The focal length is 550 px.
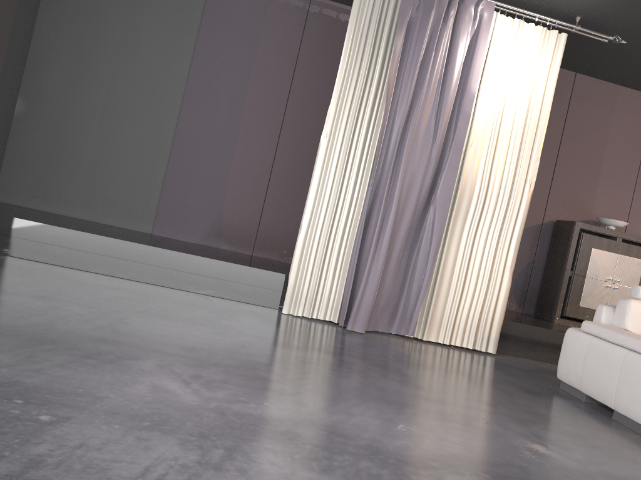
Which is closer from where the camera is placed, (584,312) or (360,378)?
(360,378)

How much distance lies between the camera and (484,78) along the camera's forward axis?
4.67m

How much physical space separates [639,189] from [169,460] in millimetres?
6164

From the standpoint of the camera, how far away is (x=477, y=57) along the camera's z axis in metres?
4.51

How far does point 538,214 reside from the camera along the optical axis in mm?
6041

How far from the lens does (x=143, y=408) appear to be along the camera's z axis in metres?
2.01

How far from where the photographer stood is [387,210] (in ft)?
14.5

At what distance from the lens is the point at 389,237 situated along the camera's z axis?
4372 mm

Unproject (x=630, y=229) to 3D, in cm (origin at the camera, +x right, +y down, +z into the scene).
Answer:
(348, 19, 622)

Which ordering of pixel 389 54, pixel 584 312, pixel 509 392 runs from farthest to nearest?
pixel 584 312, pixel 389 54, pixel 509 392

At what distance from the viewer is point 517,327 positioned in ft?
16.2

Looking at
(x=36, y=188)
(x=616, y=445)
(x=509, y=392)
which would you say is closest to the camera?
(x=616, y=445)

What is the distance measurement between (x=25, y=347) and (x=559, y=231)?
5.24 m

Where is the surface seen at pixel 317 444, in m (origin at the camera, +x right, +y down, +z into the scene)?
(-0.01, 0.86, 2.04)

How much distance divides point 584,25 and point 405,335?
10.3 feet

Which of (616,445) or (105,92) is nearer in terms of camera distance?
(616,445)

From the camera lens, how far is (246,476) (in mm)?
1685

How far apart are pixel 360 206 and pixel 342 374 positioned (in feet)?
5.74

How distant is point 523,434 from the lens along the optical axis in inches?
108

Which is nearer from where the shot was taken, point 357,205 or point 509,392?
point 509,392

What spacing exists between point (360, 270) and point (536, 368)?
1.70 metres

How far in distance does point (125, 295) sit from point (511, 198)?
10.5 feet

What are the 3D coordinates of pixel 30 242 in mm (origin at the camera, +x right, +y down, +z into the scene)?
(-2250, 229, 4300)
